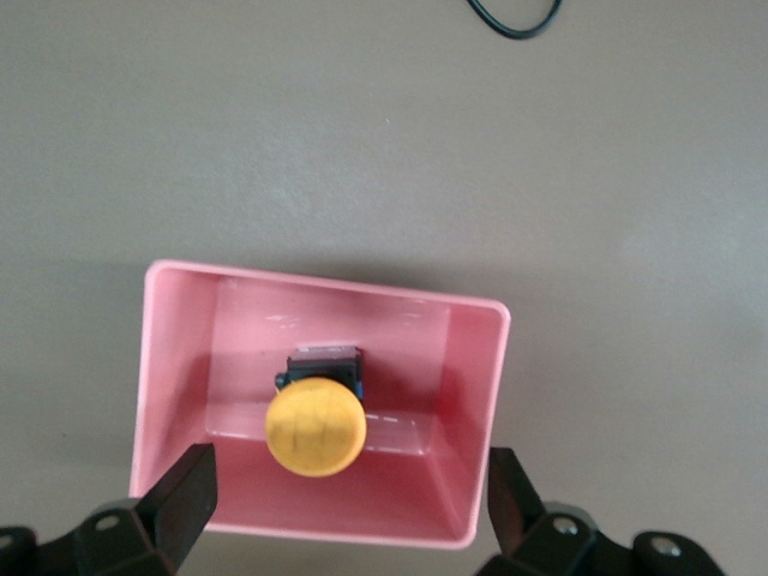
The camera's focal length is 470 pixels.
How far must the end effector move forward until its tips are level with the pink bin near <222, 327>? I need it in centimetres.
9.1
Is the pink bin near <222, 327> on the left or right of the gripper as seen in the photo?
left
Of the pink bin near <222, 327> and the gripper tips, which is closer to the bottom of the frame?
the gripper tips
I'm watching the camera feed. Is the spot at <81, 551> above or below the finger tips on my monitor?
below
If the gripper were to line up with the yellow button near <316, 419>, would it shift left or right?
left
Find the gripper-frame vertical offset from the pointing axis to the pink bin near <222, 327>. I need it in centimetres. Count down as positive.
-3.0
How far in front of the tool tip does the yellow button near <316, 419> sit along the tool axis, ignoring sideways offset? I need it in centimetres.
1.5
